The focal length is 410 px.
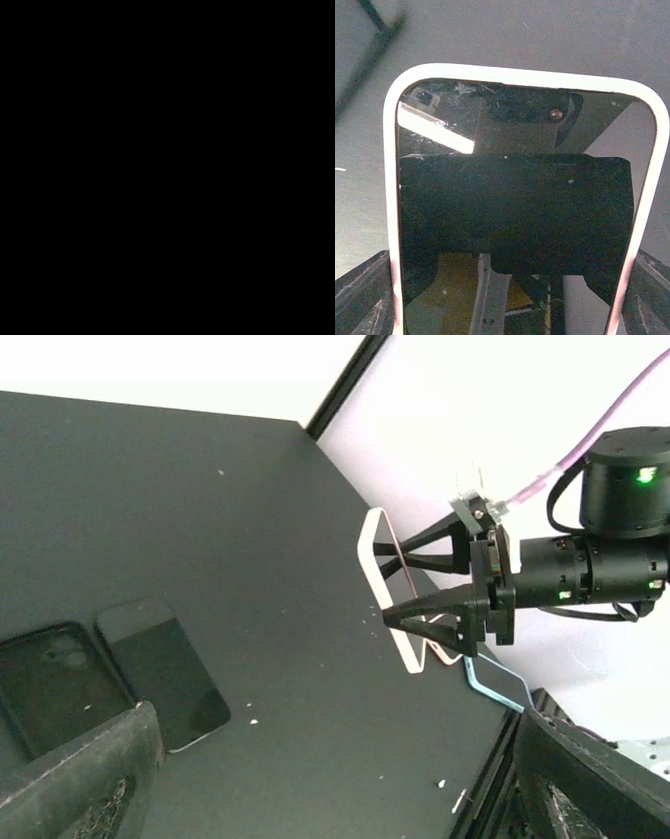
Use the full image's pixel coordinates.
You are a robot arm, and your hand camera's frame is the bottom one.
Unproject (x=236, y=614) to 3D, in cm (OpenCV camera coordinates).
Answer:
(-11.6, 2.8, 47.4)

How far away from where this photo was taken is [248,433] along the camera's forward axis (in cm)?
73.4

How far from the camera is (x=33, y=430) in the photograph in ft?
1.513

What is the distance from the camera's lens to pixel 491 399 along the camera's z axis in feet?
2.387

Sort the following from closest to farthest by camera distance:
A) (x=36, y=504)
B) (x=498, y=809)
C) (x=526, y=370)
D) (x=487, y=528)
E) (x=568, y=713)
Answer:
1. (x=487, y=528)
2. (x=36, y=504)
3. (x=498, y=809)
4. (x=526, y=370)
5. (x=568, y=713)

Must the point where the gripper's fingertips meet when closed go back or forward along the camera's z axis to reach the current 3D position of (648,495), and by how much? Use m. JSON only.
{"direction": "forward", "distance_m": 0.162}

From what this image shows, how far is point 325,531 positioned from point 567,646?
0.496 meters

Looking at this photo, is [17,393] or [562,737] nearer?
[562,737]

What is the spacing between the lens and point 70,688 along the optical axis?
1.071 ft

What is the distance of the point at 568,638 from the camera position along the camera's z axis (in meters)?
0.756

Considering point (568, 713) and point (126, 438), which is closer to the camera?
point (126, 438)

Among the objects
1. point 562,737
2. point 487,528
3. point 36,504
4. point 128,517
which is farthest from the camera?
point 128,517

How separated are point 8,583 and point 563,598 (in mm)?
455

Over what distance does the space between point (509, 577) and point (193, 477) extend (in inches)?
17.80

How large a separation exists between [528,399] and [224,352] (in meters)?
0.506

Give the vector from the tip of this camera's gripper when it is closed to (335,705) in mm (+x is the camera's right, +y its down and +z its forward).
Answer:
(-2, 101, 383)

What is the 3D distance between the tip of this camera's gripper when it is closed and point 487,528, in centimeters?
22.9

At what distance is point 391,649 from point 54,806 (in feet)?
1.816

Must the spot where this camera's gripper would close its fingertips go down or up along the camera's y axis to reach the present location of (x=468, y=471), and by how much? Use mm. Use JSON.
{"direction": "up", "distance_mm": 116}

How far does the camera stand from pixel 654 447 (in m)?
0.253

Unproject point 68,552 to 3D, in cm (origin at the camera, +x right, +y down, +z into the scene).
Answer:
(-26.2, -3.6, 39.8)

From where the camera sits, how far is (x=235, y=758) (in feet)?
1.223

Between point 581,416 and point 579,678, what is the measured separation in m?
0.462

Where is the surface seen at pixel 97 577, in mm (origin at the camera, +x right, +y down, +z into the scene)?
(-234, -12, 401)

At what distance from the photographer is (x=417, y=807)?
0.458m

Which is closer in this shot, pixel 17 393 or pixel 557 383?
pixel 17 393

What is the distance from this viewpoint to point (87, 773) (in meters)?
0.068
